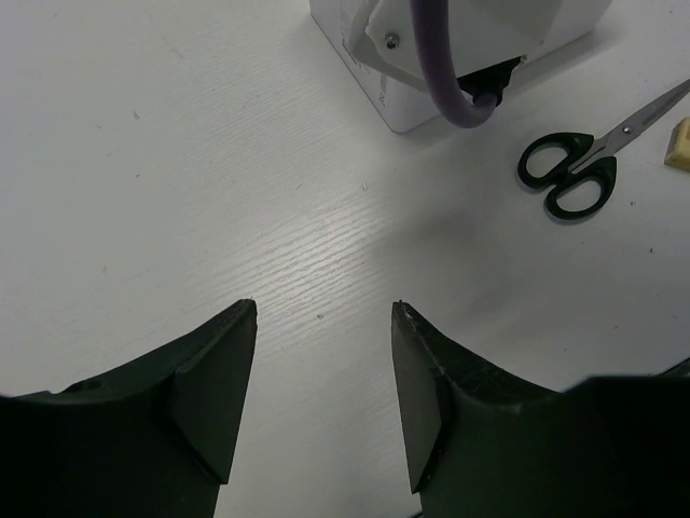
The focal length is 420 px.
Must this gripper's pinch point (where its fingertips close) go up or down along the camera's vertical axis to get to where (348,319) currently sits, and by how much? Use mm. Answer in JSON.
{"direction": "down", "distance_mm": 21}

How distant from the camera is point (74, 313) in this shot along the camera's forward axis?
0.298m

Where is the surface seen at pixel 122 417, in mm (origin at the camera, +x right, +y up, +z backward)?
(-31, -22, -61)

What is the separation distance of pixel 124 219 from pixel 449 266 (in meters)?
0.238

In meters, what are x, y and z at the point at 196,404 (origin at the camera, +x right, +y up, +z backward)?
(-0.030, -0.030, -0.090)

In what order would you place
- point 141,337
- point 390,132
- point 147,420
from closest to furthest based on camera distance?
point 147,420 < point 141,337 < point 390,132

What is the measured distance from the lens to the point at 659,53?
1.048 ft

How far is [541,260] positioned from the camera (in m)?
0.286

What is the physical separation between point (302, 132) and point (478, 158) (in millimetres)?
132

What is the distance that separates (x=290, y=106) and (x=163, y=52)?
4.82 inches

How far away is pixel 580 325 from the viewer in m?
0.274

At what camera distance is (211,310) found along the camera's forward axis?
292 mm

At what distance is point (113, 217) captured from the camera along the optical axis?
0.314 m

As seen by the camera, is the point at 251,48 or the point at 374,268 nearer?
the point at 374,268

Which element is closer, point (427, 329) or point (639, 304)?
point (427, 329)

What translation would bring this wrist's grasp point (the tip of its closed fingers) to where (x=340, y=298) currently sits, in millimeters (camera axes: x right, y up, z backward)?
(8, -7, -139)

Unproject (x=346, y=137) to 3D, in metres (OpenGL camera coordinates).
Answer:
(0.007, 0.094, -0.318)

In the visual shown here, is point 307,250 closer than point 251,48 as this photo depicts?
Yes

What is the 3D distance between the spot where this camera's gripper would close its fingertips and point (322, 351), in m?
0.138

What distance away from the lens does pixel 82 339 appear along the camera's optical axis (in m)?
0.292

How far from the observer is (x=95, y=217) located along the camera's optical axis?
12.40 inches

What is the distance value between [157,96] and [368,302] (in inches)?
9.29

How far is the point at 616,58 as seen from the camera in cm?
32.1

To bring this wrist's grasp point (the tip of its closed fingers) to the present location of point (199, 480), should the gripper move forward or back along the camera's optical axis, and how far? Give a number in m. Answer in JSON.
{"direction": "back", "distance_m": 0.057}

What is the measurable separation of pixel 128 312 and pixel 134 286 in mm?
19

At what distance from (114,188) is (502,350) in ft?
0.993

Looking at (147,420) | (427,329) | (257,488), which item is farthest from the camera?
(257,488)
